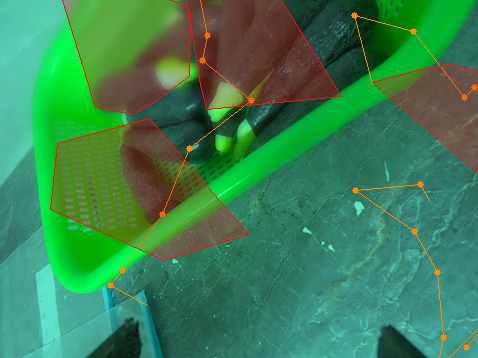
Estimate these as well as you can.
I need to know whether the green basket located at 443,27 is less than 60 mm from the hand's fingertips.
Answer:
no
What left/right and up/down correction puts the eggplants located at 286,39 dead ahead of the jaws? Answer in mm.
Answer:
18 mm to the right and 89 mm up
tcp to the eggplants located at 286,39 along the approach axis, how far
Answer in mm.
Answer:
about 175 mm
